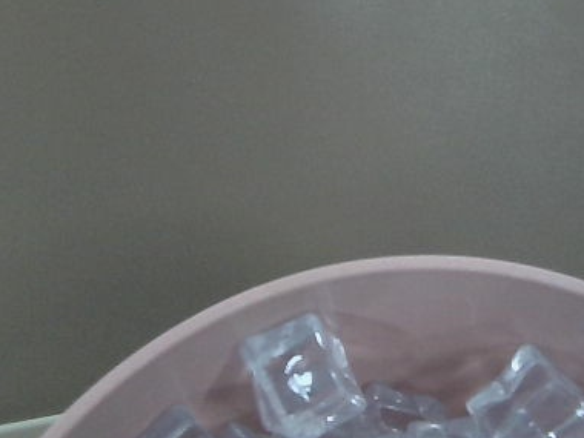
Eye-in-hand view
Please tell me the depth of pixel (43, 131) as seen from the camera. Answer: Roughly 11.3 inches
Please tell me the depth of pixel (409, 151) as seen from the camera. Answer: Roughly 11.1 inches
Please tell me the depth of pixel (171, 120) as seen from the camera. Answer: Roughly 11.3 inches
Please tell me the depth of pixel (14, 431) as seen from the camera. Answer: Roughly 9.4 inches
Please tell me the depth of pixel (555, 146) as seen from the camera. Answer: Roughly 11.0 inches
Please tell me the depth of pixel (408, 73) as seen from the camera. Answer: Roughly 11.6 inches
